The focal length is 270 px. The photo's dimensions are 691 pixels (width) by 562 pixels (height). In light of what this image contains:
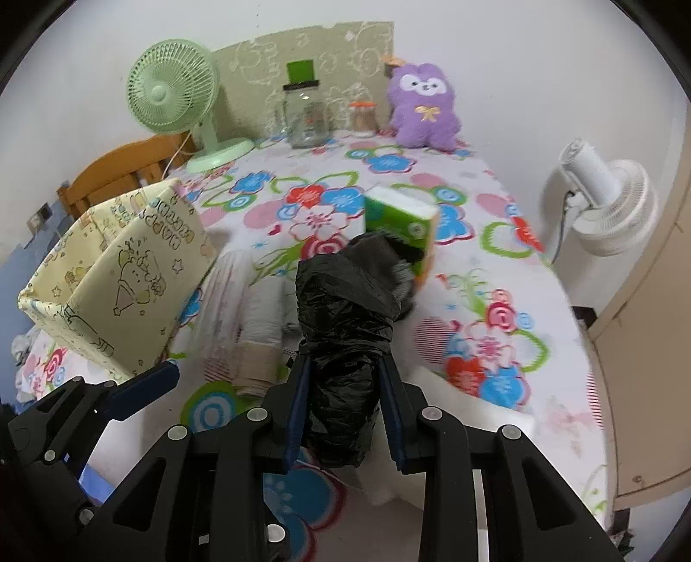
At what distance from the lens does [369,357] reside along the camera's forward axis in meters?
0.115

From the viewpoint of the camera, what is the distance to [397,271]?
0.158m

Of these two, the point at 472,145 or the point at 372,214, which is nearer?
the point at 372,214

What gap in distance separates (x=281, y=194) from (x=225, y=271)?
176 mm

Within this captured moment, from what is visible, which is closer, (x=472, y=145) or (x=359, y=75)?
(x=359, y=75)

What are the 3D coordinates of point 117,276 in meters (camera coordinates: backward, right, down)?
(-0.131, -0.152, -0.013)

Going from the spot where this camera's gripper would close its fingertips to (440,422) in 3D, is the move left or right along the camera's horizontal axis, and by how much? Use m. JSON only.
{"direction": "right", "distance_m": 0.029}

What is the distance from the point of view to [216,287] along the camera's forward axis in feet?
0.626

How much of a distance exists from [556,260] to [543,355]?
2.843 ft

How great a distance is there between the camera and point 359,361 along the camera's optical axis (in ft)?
0.366

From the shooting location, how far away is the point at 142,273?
155mm

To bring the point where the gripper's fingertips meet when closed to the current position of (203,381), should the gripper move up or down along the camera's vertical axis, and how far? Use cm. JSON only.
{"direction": "down", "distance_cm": 2.5}

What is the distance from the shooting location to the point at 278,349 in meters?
0.173

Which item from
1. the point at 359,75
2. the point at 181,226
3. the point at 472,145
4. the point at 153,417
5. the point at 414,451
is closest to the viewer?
the point at 414,451

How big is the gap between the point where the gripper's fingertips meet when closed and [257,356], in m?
0.067

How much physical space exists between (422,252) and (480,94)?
0.561 m

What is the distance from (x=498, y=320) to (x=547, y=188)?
668 mm

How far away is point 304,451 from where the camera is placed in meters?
0.134

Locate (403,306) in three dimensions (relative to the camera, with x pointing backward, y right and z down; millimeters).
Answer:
(-162, 37, 6)

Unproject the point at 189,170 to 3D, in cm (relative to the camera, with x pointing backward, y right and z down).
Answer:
(-48.3, -35.0, -28.6)

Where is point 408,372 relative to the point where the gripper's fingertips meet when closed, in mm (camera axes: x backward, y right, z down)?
(-33, 41, 12)

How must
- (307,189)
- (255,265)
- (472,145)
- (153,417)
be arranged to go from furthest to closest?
(472,145) > (307,189) > (255,265) > (153,417)

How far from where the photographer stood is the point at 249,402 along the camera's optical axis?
0.155 m

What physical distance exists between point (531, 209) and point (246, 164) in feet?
2.468

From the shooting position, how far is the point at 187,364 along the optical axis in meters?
0.176

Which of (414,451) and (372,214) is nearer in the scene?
(414,451)

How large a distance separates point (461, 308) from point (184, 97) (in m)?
0.541
